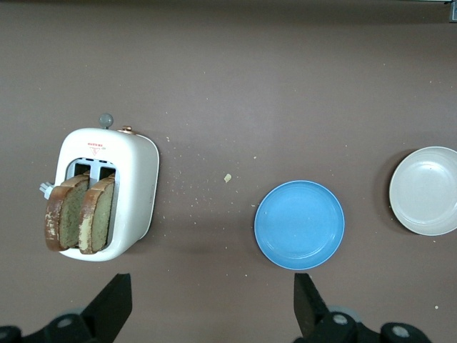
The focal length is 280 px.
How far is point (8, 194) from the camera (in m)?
0.604
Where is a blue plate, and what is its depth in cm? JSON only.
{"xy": [300, 226], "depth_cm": 61.7}
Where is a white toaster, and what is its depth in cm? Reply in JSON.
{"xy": [136, 179], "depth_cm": 46.5}
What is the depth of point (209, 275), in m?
0.625
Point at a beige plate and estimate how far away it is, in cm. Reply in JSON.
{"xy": [426, 190], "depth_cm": 61.6}
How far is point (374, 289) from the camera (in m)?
0.636
